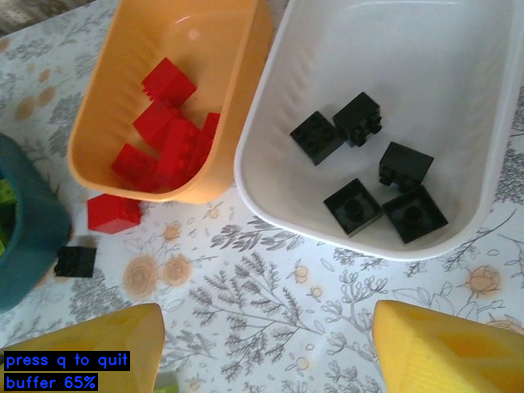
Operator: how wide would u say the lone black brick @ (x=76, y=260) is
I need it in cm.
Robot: 3.6 centimetres
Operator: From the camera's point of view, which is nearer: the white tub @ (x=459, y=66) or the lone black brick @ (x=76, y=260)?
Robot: The white tub
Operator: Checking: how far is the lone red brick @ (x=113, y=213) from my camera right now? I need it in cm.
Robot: 30.5 centimetres
